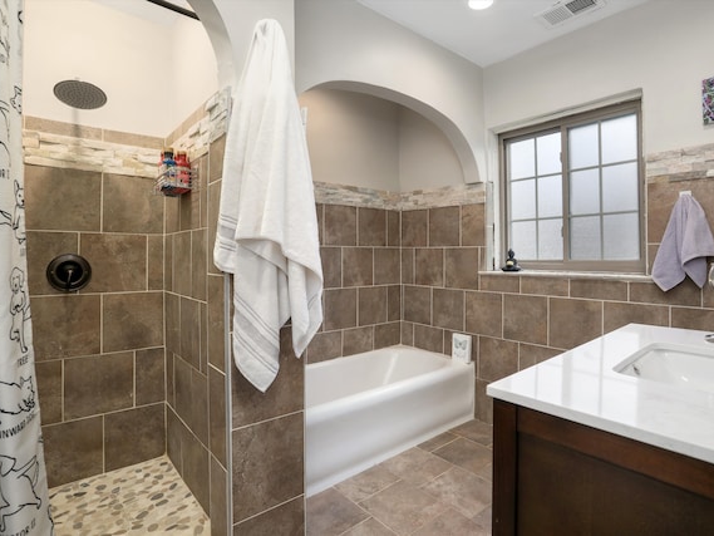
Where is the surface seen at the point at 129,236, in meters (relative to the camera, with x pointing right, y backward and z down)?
(-1.30, -2.25, -0.18)

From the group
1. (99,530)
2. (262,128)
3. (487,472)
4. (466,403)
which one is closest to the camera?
(262,128)

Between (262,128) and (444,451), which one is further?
(444,451)

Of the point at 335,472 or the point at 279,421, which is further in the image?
the point at 335,472

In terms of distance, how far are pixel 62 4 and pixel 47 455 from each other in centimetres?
233

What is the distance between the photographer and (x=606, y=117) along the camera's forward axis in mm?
2320

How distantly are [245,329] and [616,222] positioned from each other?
226cm

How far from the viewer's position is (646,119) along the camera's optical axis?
203 centimetres

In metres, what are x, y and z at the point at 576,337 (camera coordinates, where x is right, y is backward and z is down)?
(1.34, -2.27, 0.42)

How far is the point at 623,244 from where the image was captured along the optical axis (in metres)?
2.27

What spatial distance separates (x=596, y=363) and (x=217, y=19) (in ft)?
5.65

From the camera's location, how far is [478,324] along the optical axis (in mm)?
2776

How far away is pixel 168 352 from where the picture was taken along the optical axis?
90.4 inches

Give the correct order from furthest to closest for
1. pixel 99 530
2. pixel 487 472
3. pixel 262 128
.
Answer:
pixel 487 472, pixel 99 530, pixel 262 128

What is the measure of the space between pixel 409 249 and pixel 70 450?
2573 millimetres

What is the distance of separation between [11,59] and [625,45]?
2.74 meters

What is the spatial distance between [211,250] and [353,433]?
1276 millimetres

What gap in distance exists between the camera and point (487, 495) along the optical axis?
191 centimetres

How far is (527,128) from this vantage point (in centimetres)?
268

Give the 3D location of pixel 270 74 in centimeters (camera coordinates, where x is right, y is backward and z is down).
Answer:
(-30, -137, -68)

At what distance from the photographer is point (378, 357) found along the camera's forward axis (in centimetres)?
314

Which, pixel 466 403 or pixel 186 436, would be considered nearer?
pixel 186 436

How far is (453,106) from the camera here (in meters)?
2.57
